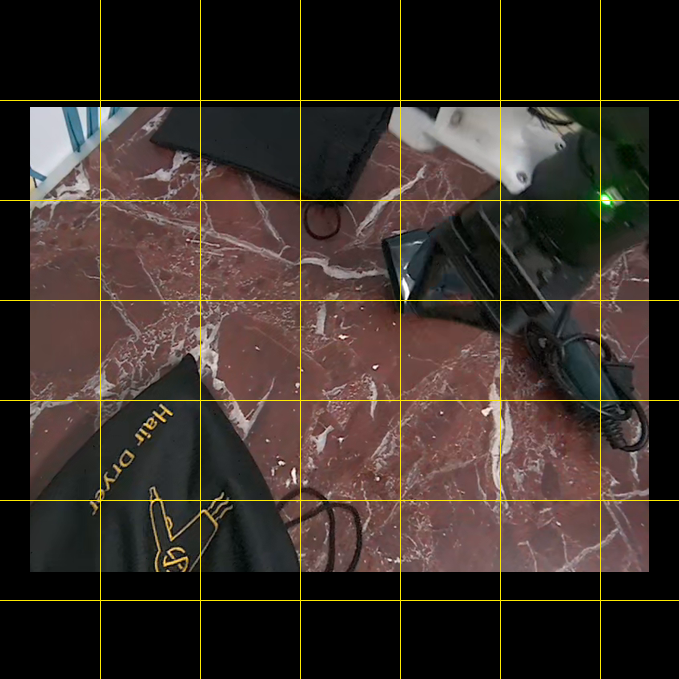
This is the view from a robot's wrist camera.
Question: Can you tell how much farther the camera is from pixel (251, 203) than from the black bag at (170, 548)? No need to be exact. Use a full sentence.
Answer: The depth of pixel (251, 203) minus the depth of the black bag at (170, 548) comes out to 22 centimetres.

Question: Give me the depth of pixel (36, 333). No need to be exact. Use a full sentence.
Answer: Pixel (36, 333) is at a depth of 48 centimetres.

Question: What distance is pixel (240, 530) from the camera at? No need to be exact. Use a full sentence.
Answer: Pixel (240, 530) appears at a camera distance of 36 centimetres.

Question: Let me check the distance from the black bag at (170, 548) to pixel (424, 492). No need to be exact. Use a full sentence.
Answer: The Euclidean distance from the black bag at (170, 548) to pixel (424, 492) measures 22 centimetres.

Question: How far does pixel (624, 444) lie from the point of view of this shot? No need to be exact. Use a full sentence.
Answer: In camera coordinates, pixel (624, 444) has a depth of 50 centimetres.

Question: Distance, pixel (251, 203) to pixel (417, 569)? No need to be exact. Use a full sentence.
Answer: In the real scene, pixel (251, 203) and pixel (417, 569) are separated by 38 centimetres, point to point.

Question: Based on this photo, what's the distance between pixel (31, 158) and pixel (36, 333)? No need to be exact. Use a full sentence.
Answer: The 3D distance between pixel (31, 158) and pixel (36, 333) comes to 22 centimetres.

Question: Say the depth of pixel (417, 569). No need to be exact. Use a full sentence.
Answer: The camera sees pixel (417, 569) at a depth of 45 centimetres.

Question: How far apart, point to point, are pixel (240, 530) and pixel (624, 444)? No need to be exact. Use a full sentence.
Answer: Measured in 3D, the distance from pixel (240, 530) to pixel (624, 444) is 32 centimetres.

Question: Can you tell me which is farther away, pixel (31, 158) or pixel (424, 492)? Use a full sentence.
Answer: Of the two, pixel (31, 158) and pixel (424, 492), the farther is pixel (31, 158).

